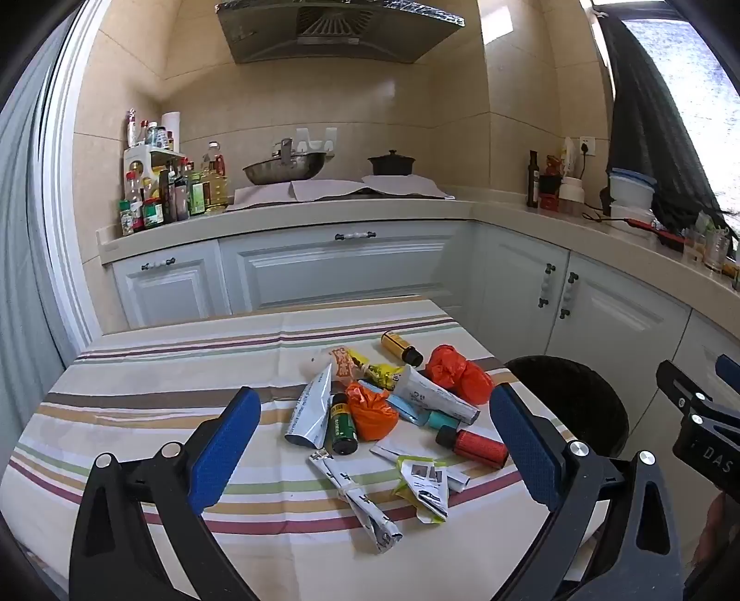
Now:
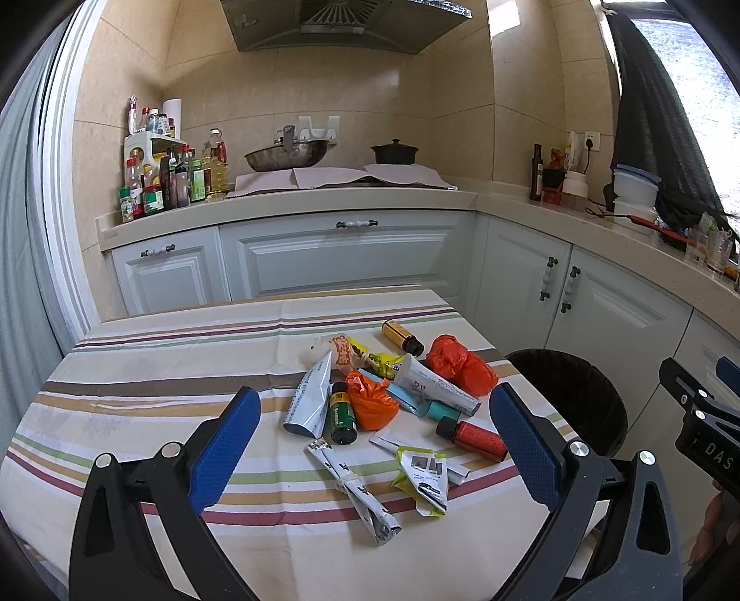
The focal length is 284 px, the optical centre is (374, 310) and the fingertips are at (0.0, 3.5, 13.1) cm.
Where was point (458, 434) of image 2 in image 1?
[457, 442]
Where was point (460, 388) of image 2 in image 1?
[459, 397]
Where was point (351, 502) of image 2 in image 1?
[352, 511]
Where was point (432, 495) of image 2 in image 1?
[432, 502]
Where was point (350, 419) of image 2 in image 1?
[351, 429]
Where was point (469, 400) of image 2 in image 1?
[468, 408]
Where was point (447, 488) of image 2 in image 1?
[447, 495]
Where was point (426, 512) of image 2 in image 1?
[427, 519]
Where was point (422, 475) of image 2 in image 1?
[422, 483]
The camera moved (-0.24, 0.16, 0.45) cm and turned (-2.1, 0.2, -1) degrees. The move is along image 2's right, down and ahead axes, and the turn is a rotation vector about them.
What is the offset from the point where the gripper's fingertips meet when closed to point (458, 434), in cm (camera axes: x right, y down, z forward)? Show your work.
In image 1: (457, 442)
Lens distortion: too large to triangulate
Depth by eye ≈ 22.9 cm
Right of the camera ≈ 7.5 cm
Down from the camera ≈ 11.1 cm
Offset = (right, down, depth) − fingertips = (7.5, 11.1, 22.9) − (0.0, 3.5, 13.1) = (7.5, 7.6, 9.8) cm
Would closing now pinch that exact spot? no
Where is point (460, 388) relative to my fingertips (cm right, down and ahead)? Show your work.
In image 1: (459, 397)
Lens distortion: small
With the camera's turn undone = (459, 397) rotated by (2.1, -0.2, 1) degrees = (456, 387)
Parallax in x = 456 − 460 = -4 px, too small to triangulate
Depth by eye ≈ 28.8 cm
Right of the camera ≈ 9.3 cm
Down from the camera ≈ 8.4 cm
Offset = (right, down, depth) − fingertips = (9.3, 8.4, 28.8) − (0.0, 3.5, 13.1) = (9.3, 4.9, 15.7) cm
Would closing now pinch that exact spot? no
